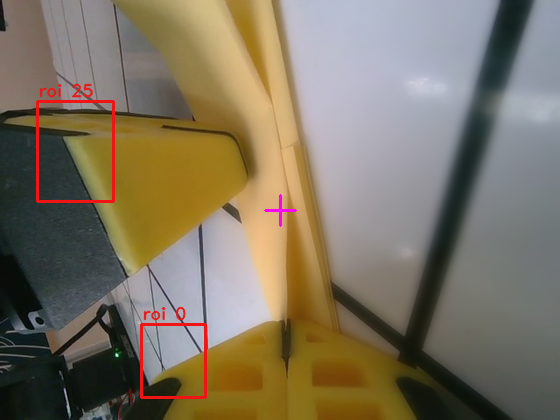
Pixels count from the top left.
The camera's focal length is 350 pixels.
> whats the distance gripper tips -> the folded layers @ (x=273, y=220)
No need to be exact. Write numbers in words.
three centimetres
